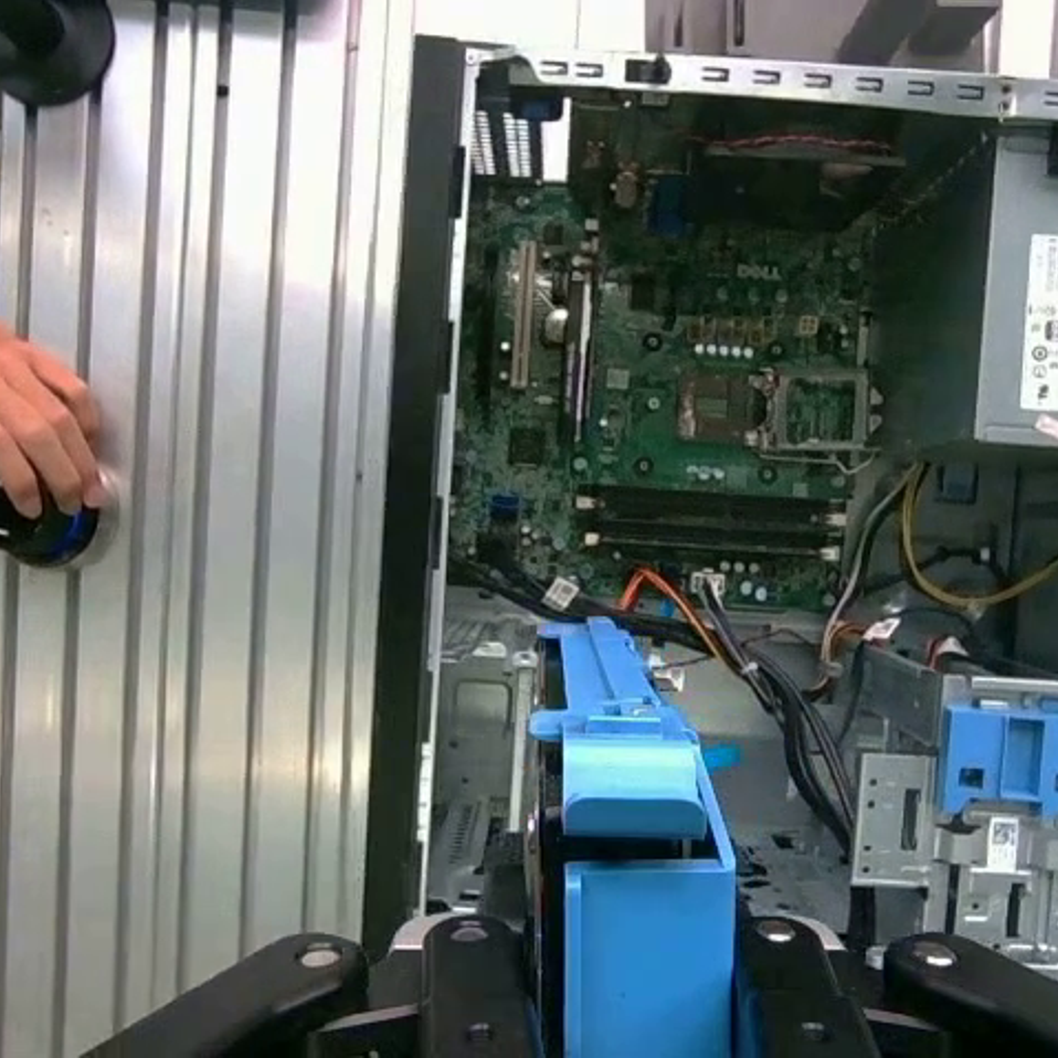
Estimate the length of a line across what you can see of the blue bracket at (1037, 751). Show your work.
Actual span ~ 4.2 cm
Edge pixels: (1037, 710), (1037, 805)
Span in the image = 805 - 710 = 95 px
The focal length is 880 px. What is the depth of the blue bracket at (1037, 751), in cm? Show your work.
Distance from the camera = focal length * actual span / span in the image = 880 * 4.2 / 95 = 38.9 cm
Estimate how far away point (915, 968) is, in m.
0.108
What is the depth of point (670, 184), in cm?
49.3
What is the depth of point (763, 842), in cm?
54.2
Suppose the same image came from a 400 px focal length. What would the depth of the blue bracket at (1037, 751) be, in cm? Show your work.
Distance from the camera = focal length * actual span / span in the image = 400 * 4.2 / 95 = 17.7 cm
